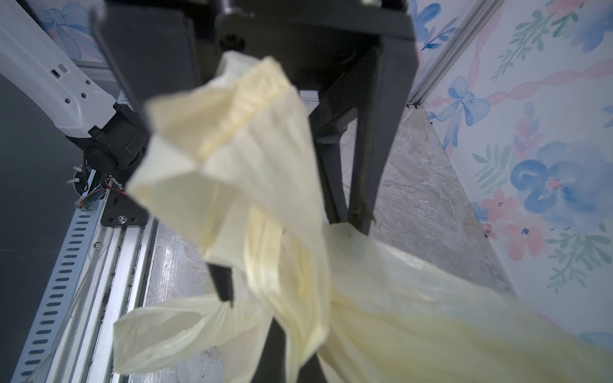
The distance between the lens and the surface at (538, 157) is 16.9 inches.
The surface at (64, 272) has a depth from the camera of 13.5 inches.
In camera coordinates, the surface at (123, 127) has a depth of 12.9 inches.
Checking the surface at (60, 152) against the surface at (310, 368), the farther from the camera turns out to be the surface at (60, 152).
